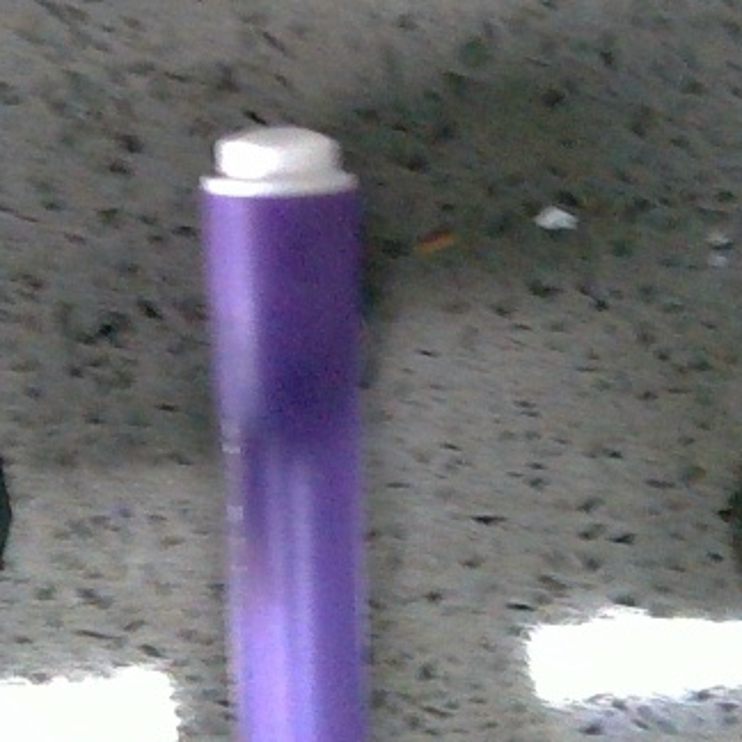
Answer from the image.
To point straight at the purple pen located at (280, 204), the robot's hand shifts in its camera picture up.
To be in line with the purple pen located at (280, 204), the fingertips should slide 0.009 m left.
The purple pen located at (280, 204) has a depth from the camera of 0.090 m.
